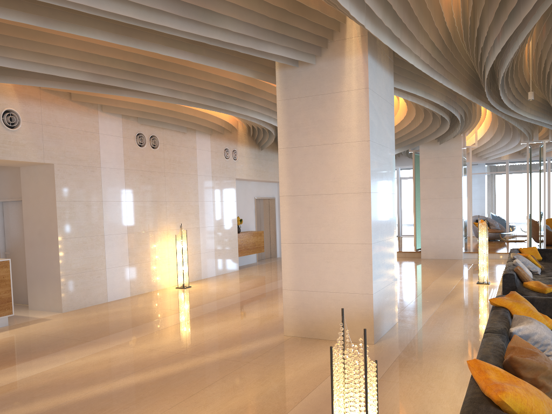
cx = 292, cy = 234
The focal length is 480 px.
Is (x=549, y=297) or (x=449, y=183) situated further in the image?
(x=449, y=183)

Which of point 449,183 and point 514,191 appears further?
point 514,191

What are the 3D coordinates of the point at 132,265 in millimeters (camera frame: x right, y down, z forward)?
(-3308, 638, 9871)

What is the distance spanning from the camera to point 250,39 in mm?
5285

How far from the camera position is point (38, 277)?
8.60m

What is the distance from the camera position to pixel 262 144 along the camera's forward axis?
46.0ft

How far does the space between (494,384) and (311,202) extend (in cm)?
373

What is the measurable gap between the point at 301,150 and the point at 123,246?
16.8ft

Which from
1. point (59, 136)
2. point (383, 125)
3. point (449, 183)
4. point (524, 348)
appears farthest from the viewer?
point (449, 183)

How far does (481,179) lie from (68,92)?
17796 mm

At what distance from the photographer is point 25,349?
618 centimetres

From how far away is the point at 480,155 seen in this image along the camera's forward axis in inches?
790

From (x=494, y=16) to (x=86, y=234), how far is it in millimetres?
7418

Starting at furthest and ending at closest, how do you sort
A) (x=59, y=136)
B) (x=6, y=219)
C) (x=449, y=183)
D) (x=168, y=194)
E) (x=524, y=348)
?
(x=449, y=183)
(x=168, y=194)
(x=6, y=219)
(x=59, y=136)
(x=524, y=348)

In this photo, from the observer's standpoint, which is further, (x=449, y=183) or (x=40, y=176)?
(x=449, y=183)

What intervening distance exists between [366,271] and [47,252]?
5.84 meters

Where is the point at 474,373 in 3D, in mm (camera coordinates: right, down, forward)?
(1148, 880, 3022)

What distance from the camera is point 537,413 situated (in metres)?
2.63

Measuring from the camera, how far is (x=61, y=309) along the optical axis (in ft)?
27.5

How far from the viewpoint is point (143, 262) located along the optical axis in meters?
10.1

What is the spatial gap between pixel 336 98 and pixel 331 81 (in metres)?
0.23

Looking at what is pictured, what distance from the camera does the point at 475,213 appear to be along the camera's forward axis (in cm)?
2148

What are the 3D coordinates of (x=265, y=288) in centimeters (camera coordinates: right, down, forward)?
(-58, 117, 1030)
